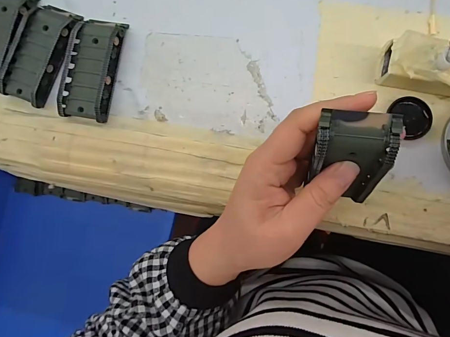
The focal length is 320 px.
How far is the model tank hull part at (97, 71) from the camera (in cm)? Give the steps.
Opposite edges: (100, 20), (79, 117)
Real size ≈ 9.3 cm
Size in pixels = √((100 - 79)² + (117 - 20)²) = 99 px
Distance from the camera = focal length · real size / size in pixels = 320 · 9.3 / 99 = 30.1 cm
